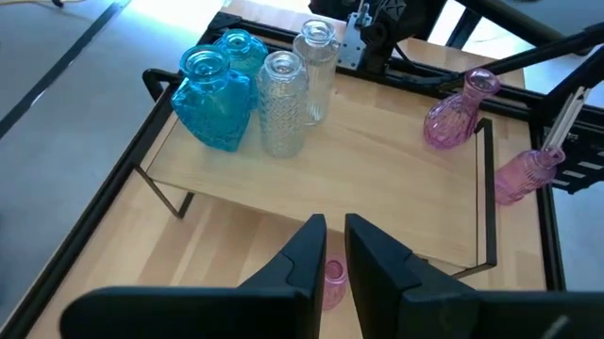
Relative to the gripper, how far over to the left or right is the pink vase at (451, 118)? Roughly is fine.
17cm to the right
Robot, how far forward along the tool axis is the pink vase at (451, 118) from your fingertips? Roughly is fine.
29cm
